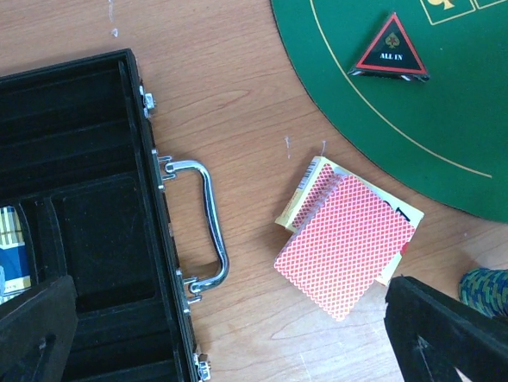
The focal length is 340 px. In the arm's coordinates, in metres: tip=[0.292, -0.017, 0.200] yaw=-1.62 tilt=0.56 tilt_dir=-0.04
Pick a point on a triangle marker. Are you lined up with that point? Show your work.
Triangle marker: pixel (391, 57)
Where the gripper would land: (232, 245)
Offset right in the picture ≈ 0.136 m
Offset up in the picture ≈ 0.160 m
Picture right, in the arm's axes = (cos(yaw), sin(yaw)) = (cos(-1.62), sin(-1.62)) = (-0.049, -0.999)
Picture up, in the arm's axes = (-sin(yaw), cos(yaw)) = (0.999, -0.049)
Move = offset right × picture right + offset up × picture up = 0.136 × (-0.049, -0.999) + 0.160 × (0.999, -0.049) = (0.153, -0.144) m
Target = tip + move = (0.292, -0.017) + (0.153, -0.144) = (0.445, -0.161) m
Length of the move = √(0.153² + (-0.144)²) = 0.210 m
Lined up (within 0.02 m)? 0.210 ≥ 0.02, so no
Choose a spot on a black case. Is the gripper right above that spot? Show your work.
Black case: pixel (65, 153)
Where the gripper would land: (232, 245)
Offset right in the picture ≈ -0.138 m
Offset up in the picture ≈ 0.075 m
Picture right, in the arm's axes = (cos(yaw), sin(yaw)) = (cos(-1.62), sin(-1.62)) = (-0.049, -0.999)
Picture up, in the arm's axes = (-sin(yaw), cos(yaw)) = (0.999, -0.049)
Move = offset right × picture right + offset up × picture up = -0.138 × (-0.049, -0.999) + 0.075 × (0.999, -0.049) = (0.082, 0.134) m
Target = tip + move = (0.292, -0.017) + (0.082, 0.134) = (0.374, 0.117) m
Length of the move = √(0.082² + 0.134²) = 0.157 m
Lined up (within 0.02 m)? 0.157 ≥ 0.02, so no
